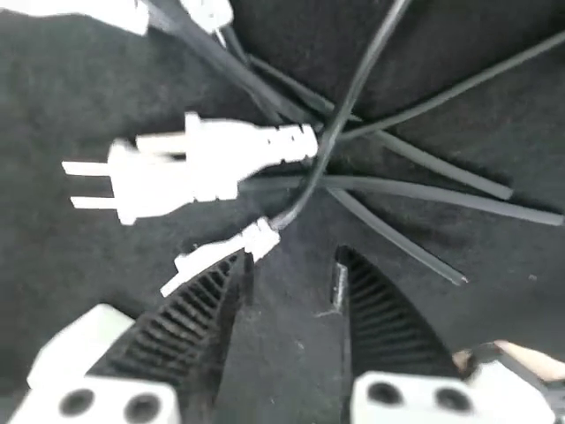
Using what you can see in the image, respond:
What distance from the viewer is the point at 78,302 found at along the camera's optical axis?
0.547 feet

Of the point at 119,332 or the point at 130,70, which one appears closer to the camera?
the point at 130,70

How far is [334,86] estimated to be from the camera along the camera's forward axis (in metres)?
0.118

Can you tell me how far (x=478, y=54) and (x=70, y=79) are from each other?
11.6 cm

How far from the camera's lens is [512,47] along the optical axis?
114mm

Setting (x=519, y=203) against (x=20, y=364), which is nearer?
(x=519, y=203)

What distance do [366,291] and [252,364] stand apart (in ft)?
0.368

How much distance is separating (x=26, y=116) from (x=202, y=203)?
0.191ft

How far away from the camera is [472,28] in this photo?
11.0cm

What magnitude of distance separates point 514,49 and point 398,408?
102 mm

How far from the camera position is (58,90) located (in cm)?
11.5

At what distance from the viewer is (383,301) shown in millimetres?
104

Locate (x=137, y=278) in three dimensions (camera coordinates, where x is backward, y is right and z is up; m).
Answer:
(-0.160, -0.056, -0.028)

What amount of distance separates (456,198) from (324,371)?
0.383 feet

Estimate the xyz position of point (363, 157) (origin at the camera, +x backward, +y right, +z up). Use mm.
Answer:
(-132, 28, 16)

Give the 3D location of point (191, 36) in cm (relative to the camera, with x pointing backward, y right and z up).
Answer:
(-9.8, -2.1, 4.1)

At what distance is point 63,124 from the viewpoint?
0.121 m

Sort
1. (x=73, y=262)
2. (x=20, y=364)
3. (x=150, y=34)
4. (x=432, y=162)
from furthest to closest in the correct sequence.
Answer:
(x=20, y=364)
(x=73, y=262)
(x=432, y=162)
(x=150, y=34)

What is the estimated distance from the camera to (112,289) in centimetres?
16.3

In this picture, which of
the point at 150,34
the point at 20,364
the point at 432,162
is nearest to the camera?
the point at 150,34

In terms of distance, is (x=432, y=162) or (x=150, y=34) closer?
(x=150, y=34)

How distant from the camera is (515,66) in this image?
117 mm

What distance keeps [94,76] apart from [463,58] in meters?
0.104
